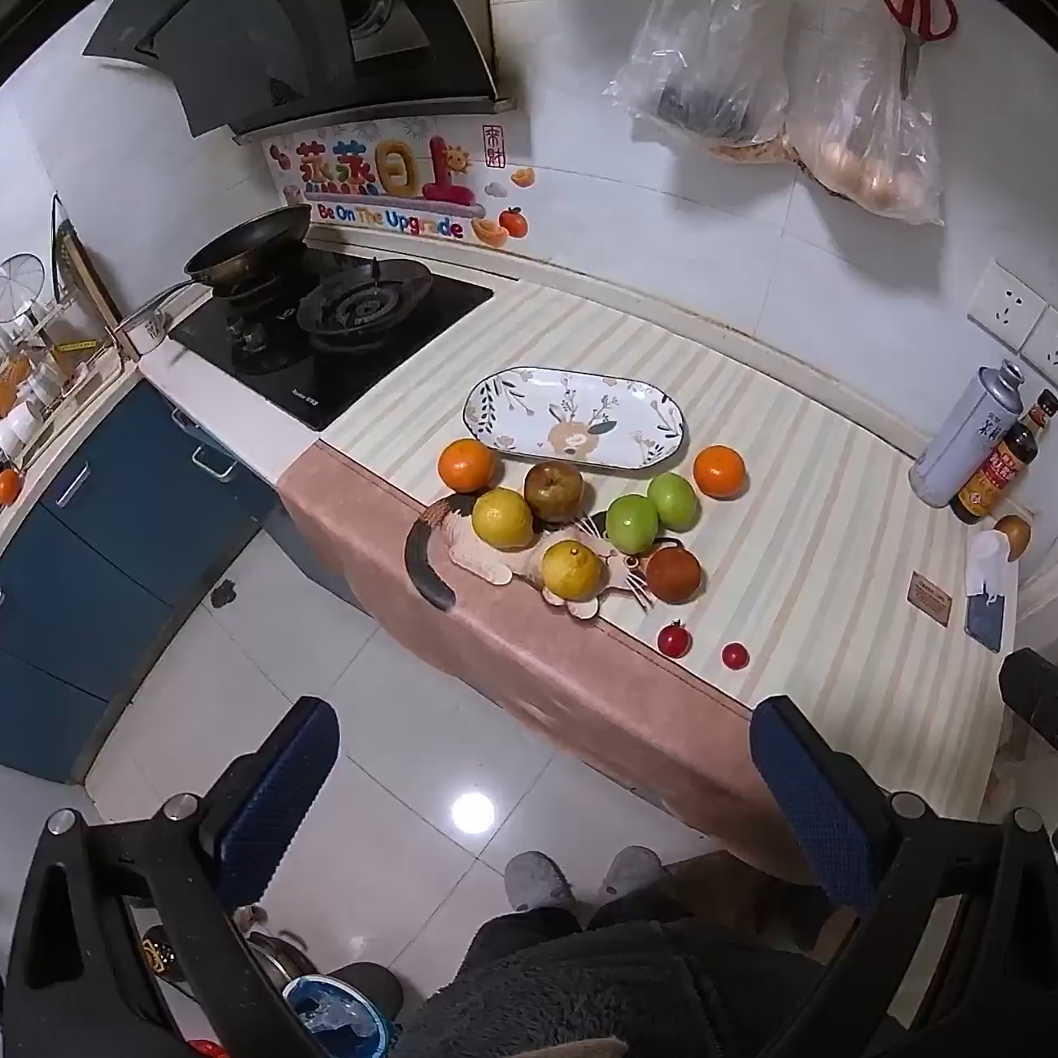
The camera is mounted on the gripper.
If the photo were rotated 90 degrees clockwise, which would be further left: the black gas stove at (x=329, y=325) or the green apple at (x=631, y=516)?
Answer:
the green apple
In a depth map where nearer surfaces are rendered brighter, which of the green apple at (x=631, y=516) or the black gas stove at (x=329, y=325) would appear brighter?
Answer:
the green apple
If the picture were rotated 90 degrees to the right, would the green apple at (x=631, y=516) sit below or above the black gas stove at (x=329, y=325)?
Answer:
below
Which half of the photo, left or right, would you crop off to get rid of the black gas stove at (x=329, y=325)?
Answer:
left
